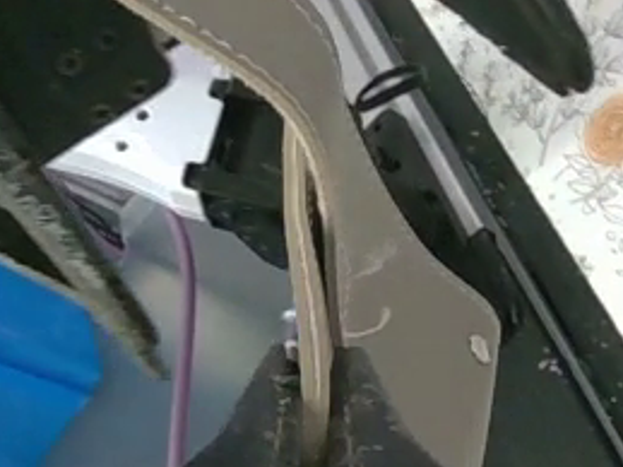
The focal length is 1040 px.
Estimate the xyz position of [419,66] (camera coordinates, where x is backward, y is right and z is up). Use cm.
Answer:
(-67.0, 7.0, 10.7)

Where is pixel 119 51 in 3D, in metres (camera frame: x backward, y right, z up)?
(-0.232, -0.043, 0.040)

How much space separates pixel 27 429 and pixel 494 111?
0.450m

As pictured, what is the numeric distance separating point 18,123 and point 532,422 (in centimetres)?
33.6

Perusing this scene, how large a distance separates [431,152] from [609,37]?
0.123 metres

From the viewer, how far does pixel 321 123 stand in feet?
0.452

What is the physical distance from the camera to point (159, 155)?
0.507 m

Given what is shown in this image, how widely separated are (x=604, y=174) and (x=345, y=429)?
0.441 meters

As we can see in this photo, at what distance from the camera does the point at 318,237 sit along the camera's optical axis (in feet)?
0.459

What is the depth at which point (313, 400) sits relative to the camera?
0.392ft

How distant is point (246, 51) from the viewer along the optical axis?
0.133 meters

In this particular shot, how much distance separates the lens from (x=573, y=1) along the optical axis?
587 mm

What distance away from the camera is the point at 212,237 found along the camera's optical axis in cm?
78.1

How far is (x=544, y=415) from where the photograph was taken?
0.492 metres

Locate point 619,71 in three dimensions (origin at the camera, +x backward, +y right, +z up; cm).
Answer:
(-54.0, 16.0, 8.5)

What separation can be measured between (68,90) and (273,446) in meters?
0.147

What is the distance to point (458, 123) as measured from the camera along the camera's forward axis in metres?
0.622
